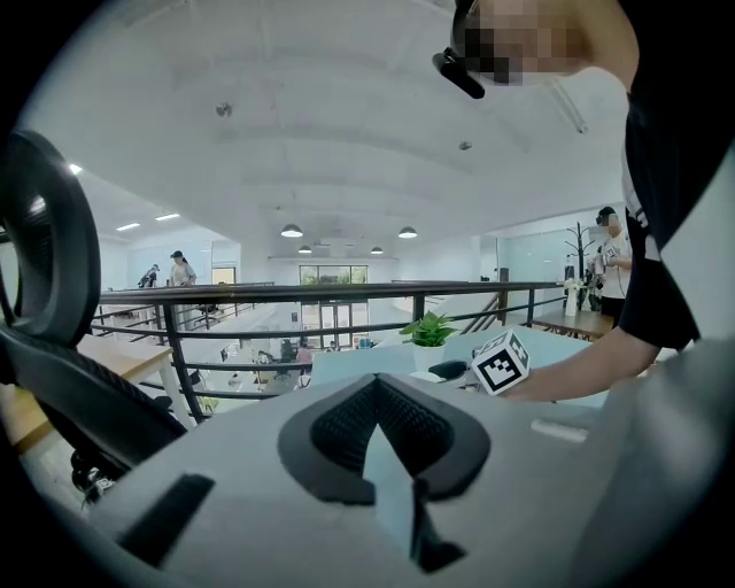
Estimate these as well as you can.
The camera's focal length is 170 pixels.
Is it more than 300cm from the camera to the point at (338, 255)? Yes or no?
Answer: Yes
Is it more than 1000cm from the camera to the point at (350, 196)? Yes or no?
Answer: No
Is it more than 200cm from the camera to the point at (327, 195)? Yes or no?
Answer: Yes
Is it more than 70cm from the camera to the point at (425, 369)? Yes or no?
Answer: No
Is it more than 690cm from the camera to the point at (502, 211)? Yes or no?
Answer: No
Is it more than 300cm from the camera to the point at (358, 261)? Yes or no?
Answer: Yes
